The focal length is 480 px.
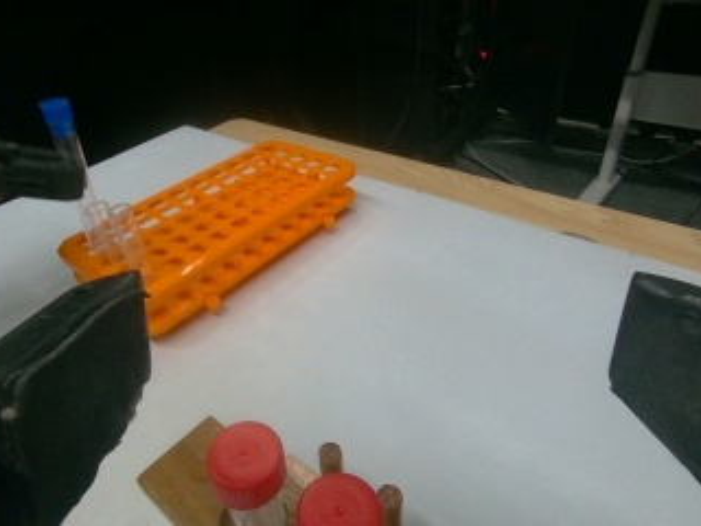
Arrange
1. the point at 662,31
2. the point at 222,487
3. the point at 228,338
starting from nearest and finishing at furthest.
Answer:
the point at 222,487 < the point at 228,338 < the point at 662,31

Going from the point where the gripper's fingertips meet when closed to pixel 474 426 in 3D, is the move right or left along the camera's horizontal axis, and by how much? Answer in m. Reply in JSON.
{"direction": "right", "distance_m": 0.067}

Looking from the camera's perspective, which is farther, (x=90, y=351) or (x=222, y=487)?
(x=222, y=487)

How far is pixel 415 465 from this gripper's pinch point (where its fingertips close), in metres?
0.180

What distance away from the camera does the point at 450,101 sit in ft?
6.110

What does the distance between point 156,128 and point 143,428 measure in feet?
4.187

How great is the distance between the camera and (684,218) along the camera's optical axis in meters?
1.513

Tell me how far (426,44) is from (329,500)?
1.623 meters

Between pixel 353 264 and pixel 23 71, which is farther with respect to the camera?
pixel 23 71

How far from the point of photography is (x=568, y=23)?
145.4 centimetres

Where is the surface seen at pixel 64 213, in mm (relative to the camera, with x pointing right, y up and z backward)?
(-316, 54, -509)

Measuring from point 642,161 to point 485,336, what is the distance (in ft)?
5.860

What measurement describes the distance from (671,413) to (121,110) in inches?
55.88

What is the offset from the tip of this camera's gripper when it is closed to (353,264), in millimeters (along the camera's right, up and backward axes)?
(-2, 5, -290)

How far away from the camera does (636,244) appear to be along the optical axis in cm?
43.2

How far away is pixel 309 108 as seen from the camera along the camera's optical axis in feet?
5.894

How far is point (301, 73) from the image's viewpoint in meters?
1.714

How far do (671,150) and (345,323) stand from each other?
1.965 m

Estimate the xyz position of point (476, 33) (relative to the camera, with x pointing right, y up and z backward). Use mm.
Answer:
(513, 937, -1962)

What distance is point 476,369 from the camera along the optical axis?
30.7 cm

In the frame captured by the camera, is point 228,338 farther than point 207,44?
No

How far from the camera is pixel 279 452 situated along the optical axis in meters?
0.126

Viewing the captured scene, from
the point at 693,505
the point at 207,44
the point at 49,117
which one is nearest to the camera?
the point at 693,505

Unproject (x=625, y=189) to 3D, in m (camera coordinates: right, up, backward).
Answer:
(0.938, 0.251, -1.663)

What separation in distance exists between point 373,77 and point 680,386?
5.383 feet

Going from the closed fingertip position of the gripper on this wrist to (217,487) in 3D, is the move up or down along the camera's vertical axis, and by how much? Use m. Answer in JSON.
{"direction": "down", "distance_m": 0.052}

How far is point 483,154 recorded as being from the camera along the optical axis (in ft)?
6.445
